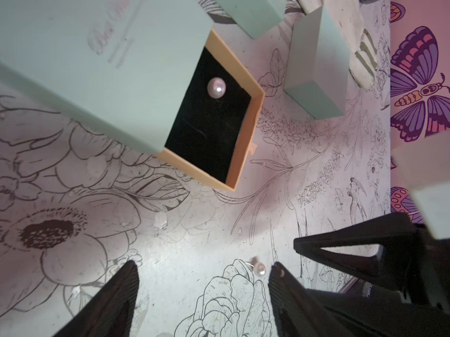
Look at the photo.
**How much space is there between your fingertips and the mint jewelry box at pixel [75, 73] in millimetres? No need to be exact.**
106

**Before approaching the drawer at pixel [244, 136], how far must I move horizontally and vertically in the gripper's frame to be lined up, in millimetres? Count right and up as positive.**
33, 36

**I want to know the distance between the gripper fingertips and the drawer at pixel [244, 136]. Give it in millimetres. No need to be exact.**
104

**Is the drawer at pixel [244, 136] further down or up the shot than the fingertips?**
up

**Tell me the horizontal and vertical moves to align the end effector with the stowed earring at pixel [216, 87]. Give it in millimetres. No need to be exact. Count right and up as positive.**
8, 73

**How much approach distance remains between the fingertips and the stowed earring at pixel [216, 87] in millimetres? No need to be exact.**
84

